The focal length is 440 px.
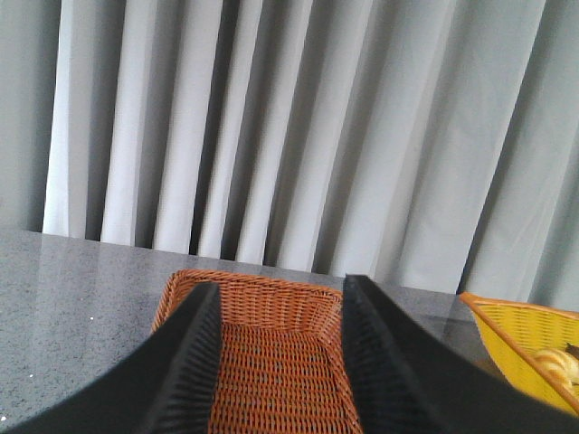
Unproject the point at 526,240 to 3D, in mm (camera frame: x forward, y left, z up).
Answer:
(825, -437, -79)

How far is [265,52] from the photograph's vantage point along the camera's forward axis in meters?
0.749

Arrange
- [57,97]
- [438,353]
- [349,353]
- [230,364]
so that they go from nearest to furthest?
[438,353]
[349,353]
[230,364]
[57,97]

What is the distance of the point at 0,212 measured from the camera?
2.401 feet

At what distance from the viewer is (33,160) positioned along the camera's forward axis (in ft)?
2.444

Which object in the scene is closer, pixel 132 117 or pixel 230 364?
pixel 230 364

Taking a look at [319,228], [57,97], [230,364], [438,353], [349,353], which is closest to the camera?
[438,353]

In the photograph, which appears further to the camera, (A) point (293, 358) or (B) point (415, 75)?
(B) point (415, 75)

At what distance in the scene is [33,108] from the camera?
725mm

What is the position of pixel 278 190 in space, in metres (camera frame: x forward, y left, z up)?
(0.804, 0.022, 0.012)

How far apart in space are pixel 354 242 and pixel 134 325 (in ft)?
1.388

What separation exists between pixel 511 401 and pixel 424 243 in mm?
803

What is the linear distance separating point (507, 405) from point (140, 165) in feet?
2.432

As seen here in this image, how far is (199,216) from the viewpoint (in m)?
0.796

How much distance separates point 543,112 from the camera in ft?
2.433

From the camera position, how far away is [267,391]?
0.466m

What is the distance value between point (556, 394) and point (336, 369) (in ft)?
0.767

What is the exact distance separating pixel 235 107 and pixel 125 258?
304mm

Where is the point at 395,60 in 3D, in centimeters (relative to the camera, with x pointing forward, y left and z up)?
(74.7, -17.7, 23.0)

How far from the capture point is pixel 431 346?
0.266ft

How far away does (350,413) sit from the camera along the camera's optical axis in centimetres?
45.4

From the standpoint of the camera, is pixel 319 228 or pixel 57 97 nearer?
pixel 57 97

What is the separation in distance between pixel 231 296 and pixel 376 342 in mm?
508
